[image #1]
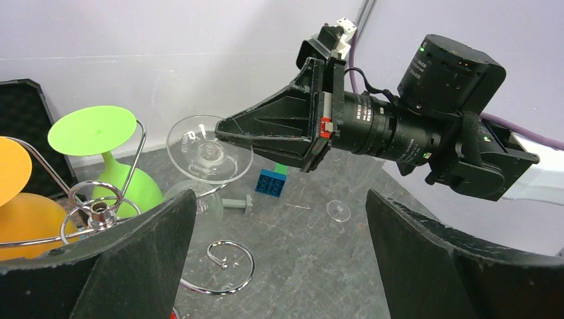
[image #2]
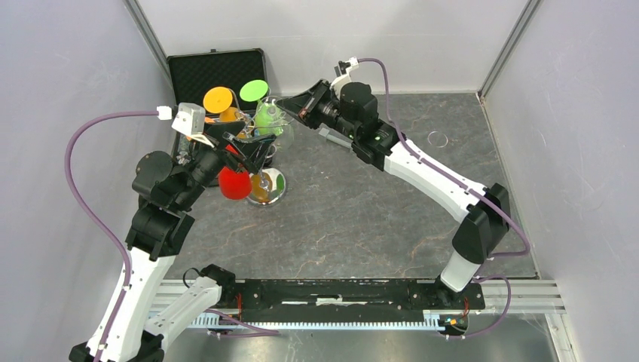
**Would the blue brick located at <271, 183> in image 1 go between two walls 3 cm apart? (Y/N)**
N

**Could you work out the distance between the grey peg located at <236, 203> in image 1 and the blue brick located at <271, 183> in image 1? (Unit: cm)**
10.0 cm

